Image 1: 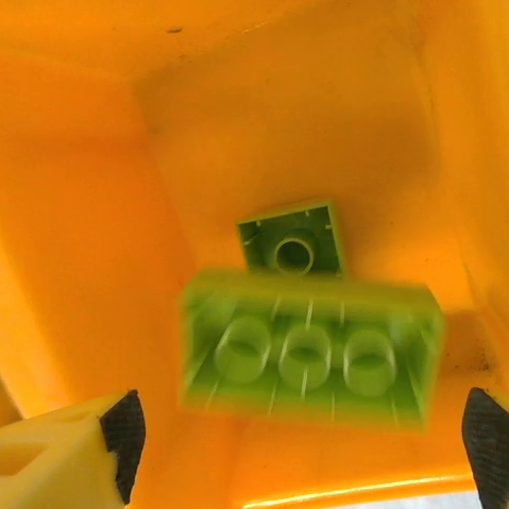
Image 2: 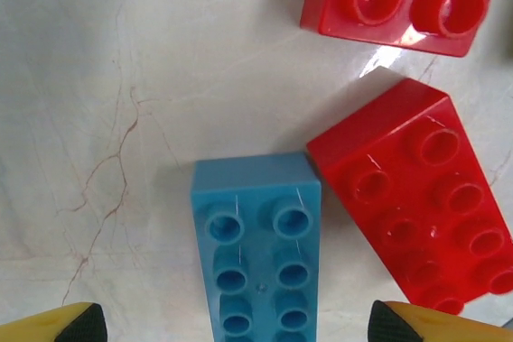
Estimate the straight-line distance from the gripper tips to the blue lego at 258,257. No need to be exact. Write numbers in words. Two centimetres
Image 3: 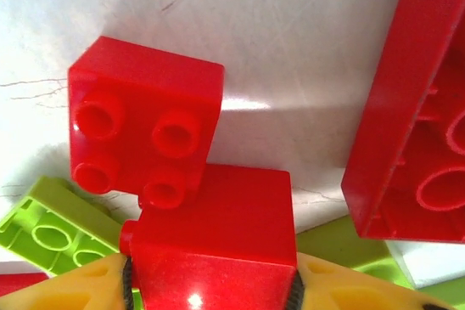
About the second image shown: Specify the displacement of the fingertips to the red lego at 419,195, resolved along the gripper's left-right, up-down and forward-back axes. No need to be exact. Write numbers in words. Four centimetres right, three centimetres up and one centimetre forward
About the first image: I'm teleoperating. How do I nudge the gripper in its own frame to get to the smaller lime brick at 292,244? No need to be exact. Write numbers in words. Zero centimetres left, one centimetre up and six centimetres forward
